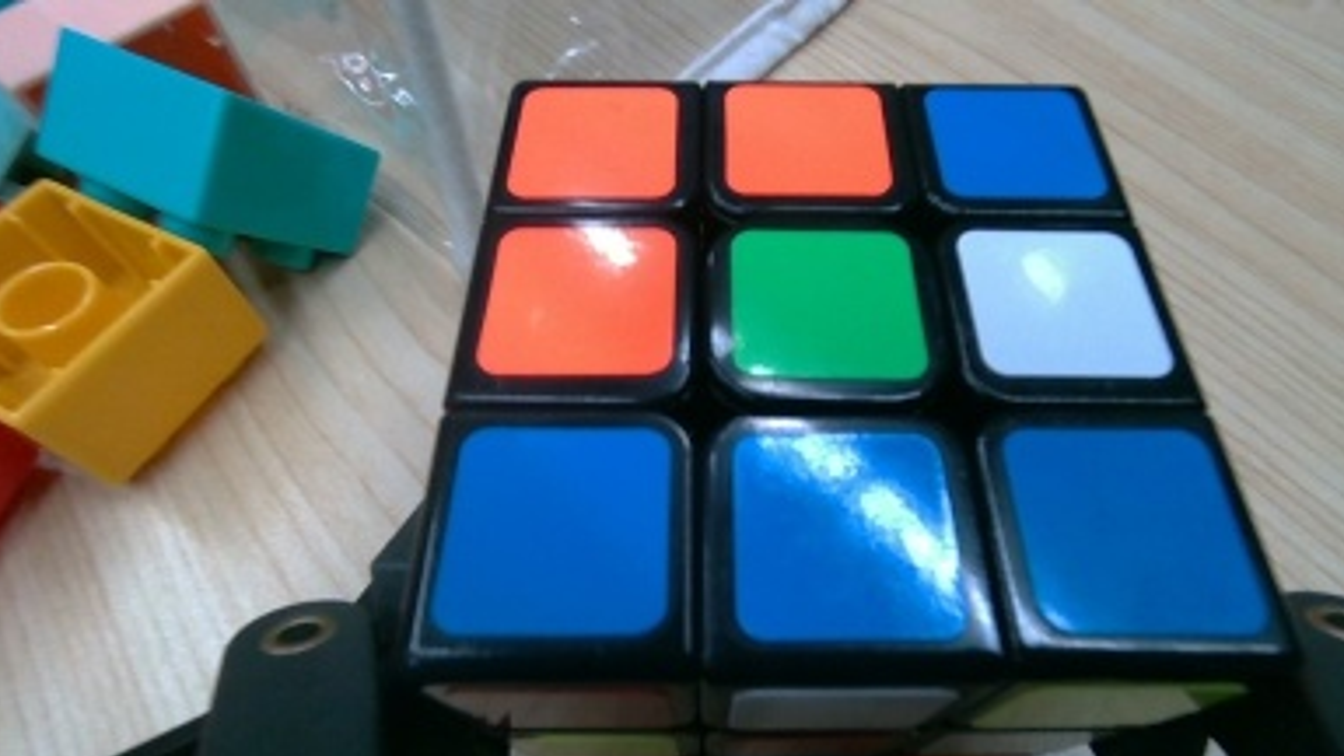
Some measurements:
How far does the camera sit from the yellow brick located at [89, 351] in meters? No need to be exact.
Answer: 0.10 metres
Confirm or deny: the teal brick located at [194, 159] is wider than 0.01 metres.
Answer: Yes
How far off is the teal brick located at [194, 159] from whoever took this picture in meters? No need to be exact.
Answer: 0.10 metres
